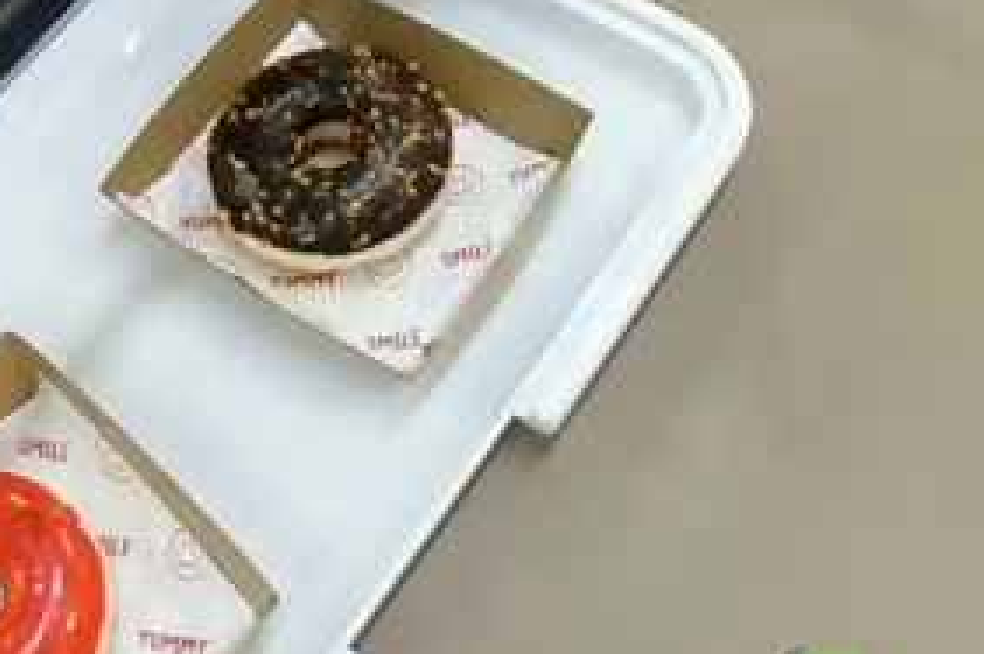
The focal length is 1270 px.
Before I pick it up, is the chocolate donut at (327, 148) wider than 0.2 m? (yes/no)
no
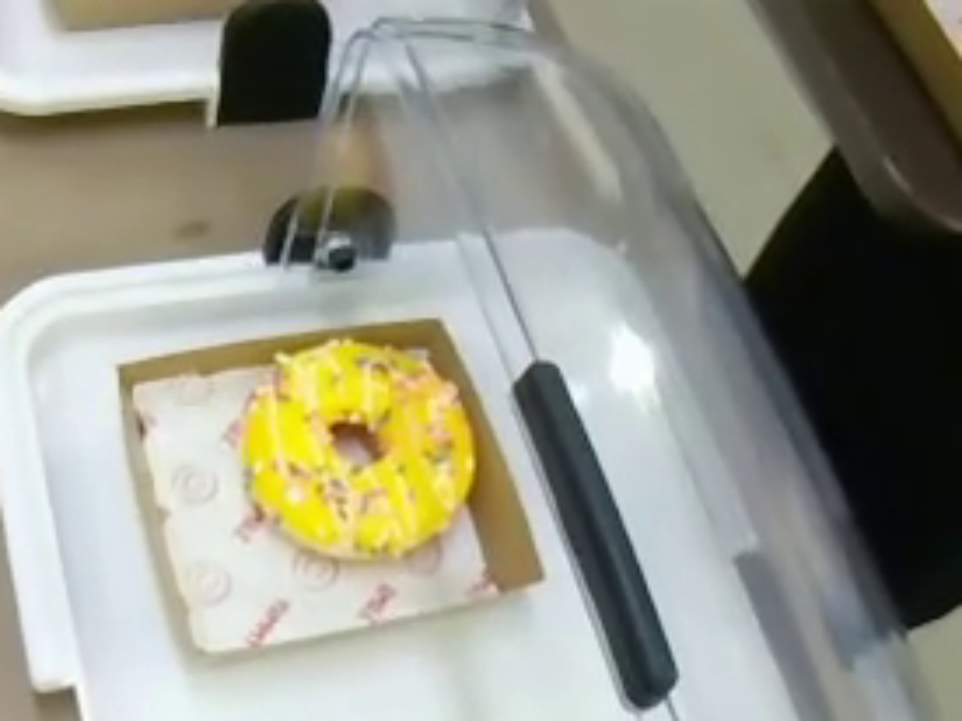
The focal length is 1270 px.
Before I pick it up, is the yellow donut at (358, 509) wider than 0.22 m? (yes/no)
no
